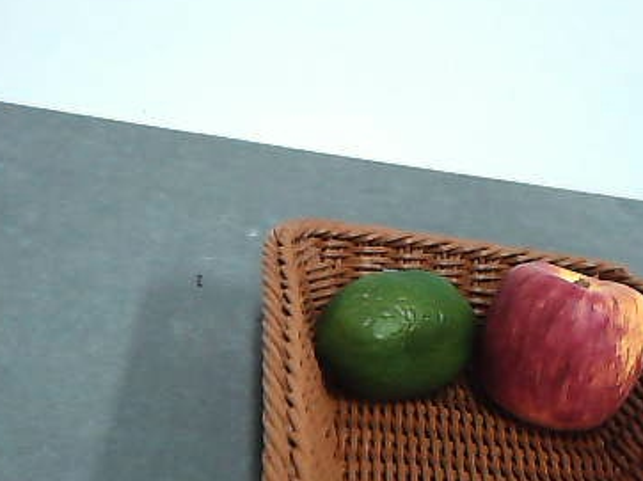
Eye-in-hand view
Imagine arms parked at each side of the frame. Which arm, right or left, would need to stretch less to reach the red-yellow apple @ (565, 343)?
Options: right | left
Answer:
right
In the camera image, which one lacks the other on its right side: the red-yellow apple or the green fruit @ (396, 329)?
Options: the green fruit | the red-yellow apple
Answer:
the red-yellow apple
